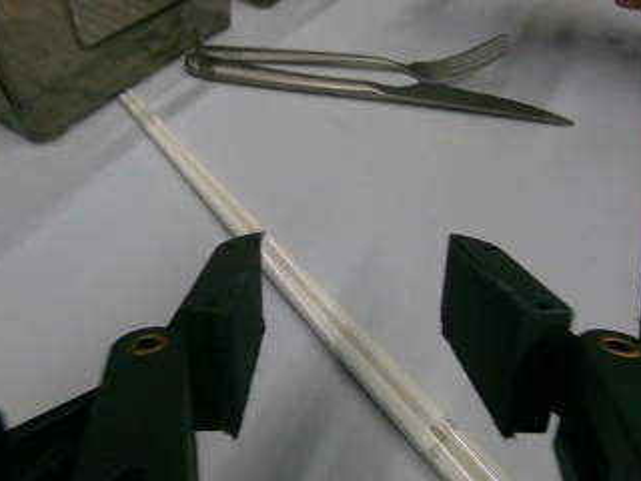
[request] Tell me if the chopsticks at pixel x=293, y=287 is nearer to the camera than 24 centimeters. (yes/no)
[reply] Yes.
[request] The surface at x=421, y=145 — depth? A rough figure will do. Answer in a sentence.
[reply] That's 24 centimeters.
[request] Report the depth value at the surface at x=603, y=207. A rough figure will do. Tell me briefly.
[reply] 23 centimeters from the camera.
